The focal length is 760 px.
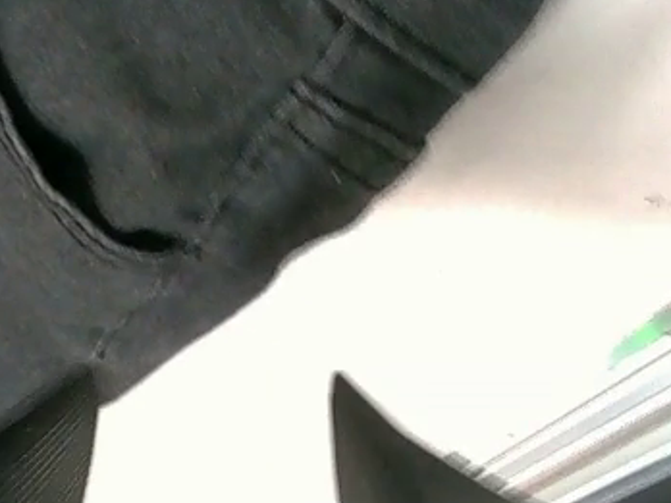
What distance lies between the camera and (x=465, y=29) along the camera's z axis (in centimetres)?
14.0

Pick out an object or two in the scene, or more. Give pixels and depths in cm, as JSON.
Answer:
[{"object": "pocket", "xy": [72, 191], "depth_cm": 17.3}]

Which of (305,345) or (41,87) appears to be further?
(305,345)

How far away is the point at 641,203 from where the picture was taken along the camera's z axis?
188 mm

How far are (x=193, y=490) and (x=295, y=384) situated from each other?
84 millimetres

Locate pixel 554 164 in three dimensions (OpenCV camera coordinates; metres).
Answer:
(0.051, -0.020, 0.186)

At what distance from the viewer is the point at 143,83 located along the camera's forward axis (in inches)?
5.98

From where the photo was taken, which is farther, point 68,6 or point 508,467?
point 508,467

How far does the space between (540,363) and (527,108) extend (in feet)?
0.267

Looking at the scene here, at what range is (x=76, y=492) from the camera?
0.113m

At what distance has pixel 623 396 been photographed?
232 mm

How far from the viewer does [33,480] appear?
89 millimetres

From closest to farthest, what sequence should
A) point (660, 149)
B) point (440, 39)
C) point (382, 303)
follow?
point (440, 39), point (660, 149), point (382, 303)

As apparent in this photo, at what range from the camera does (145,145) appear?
0.159 metres

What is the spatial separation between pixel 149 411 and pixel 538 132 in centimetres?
16.8

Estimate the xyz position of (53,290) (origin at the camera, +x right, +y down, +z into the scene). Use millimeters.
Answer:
(-77, 10, 198)

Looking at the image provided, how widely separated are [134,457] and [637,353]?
0.610 feet

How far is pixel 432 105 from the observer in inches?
5.84
